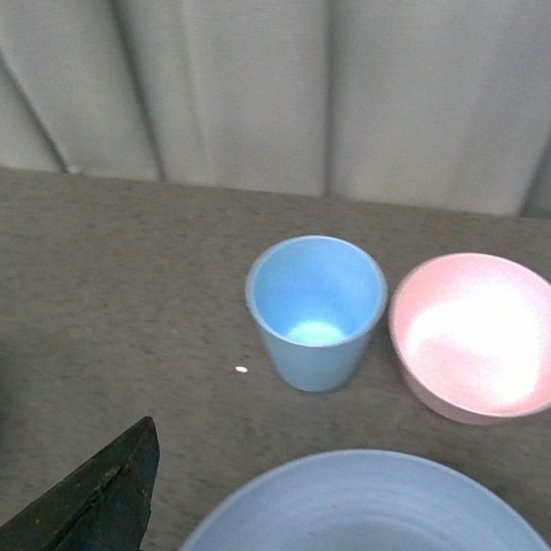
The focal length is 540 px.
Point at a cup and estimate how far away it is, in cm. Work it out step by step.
Pixel: (316, 290)
Endpoints: (279, 372), (340, 240)
Span in pixels = √((340 - 279)² + (372 - 240)²) = 145 px
Actual span ≈ 9.0 cm
Depth = focal length · actual span / span in pixels = 540 · 9.0 / 145 = 33.5 cm
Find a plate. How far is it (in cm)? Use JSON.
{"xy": [355, 539], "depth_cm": 29.7}
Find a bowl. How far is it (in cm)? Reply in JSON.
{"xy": [487, 335], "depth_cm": 38.1}
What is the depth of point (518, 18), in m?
0.316
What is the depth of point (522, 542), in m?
0.282
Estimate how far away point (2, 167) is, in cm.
47.9
